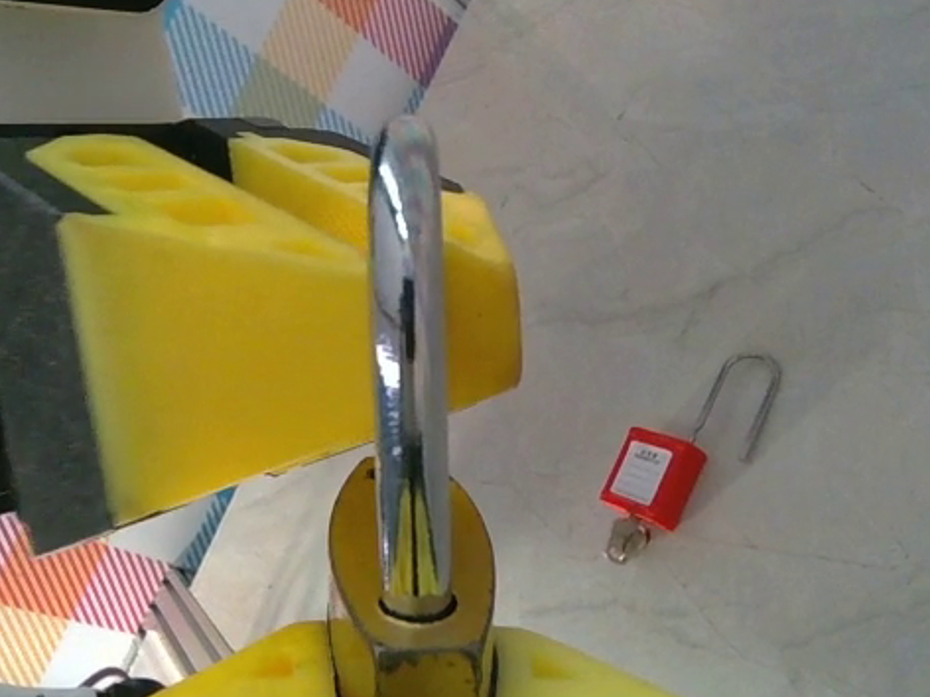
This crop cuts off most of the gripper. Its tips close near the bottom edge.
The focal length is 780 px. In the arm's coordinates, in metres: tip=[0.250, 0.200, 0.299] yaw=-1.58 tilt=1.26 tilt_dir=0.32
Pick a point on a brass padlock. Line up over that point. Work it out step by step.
Brass padlock: pixel (412, 597)
Where the gripper would land: right of the picture
Error right in the picture ≈ 0.019 m, after correcting for the viewing angle (in raw pixels, the point is left of the landing spot)
Error up in the picture ≈ -0.001 m
Picture right, in the arm's axes = (cos(yaw), sin(yaw)) = (cos(-1.58), sin(-1.58)) = (-0.009, -1.000)
Picture up, in the arm's axes = (-sin(yaw), cos(yaw)) = (1.000, -0.009)
Move = error right × picture right + error up × picture up = 0.019 × (-0.009, -1.000) + (-0.001) × (1.000, -0.009) = (-0.001, -0.019) m
Goal = tip + move = (0.250, 0.200) + (-0.001, -0.019) = (0.249, 0.181) m
Distance to move = √((-0.001)² + (-0.019)²) = 0.019 m
Lined up before moving (within 0.02 m)? 0.019 < 0.02, so yes
